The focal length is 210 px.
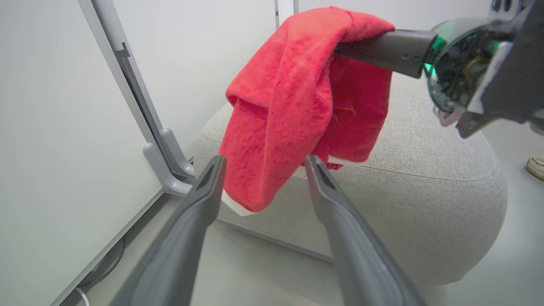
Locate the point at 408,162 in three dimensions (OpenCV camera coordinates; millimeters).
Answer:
(194, 24, 289)

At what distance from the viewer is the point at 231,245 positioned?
578 mm

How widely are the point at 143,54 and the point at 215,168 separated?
2.044 ft

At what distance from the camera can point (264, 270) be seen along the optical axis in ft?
1.694

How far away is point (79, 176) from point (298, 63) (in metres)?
0.571

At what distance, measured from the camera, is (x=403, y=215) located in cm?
28.9

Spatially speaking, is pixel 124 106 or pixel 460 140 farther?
pixel 124 106

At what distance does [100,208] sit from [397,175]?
64.7cm

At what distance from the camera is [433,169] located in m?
0.278

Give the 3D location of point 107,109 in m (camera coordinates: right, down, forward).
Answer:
(-0.391, -0.088, 0.492)

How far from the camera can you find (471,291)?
16.49 inches

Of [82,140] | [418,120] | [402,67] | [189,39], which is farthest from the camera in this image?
[189,39]

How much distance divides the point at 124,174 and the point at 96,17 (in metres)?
0.377

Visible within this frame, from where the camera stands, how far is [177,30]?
2.125 feet

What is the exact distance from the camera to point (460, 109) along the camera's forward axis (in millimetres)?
100

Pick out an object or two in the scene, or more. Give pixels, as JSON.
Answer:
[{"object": "shoe", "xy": [536, 164]}]

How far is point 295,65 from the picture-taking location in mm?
107

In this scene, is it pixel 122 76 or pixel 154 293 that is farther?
pixel 122 76
